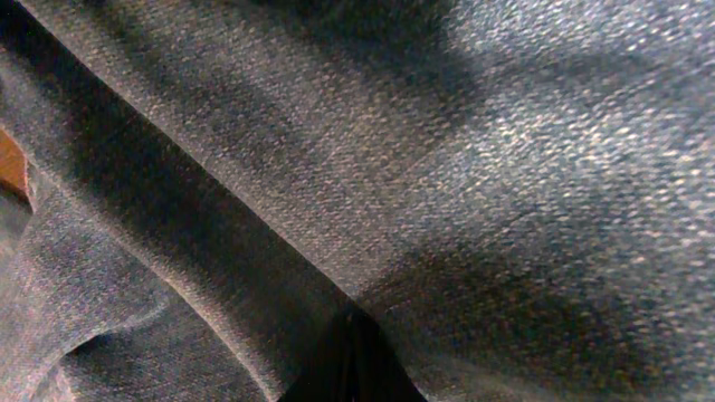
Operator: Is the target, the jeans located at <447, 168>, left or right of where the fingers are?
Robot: The jeans located at <447, 168>? right.
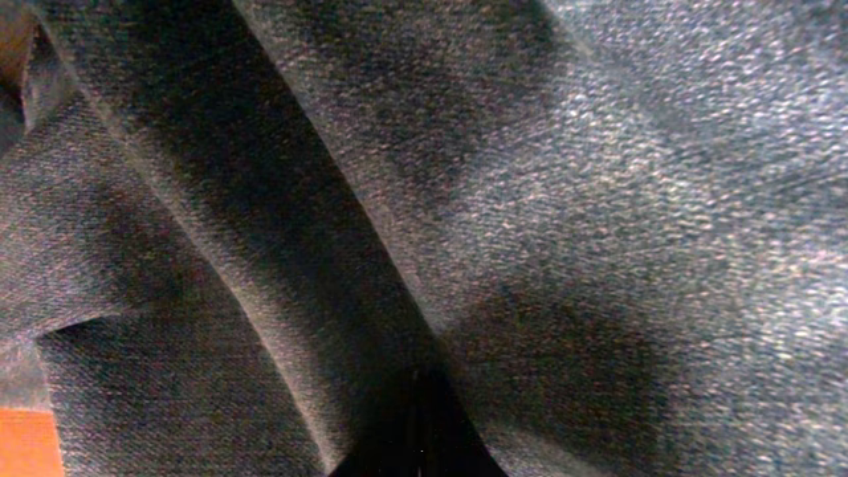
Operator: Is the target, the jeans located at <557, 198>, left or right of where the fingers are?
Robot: The jeans located at <557, 198>? right.
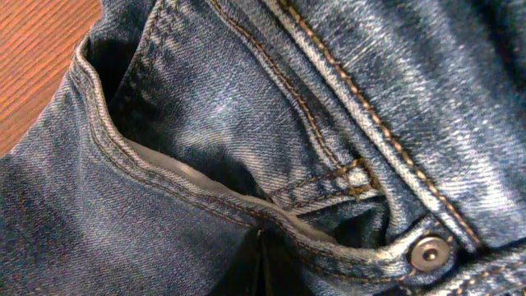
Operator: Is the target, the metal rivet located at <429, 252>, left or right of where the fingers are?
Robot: The metal rivet located at <429, 252>? right.
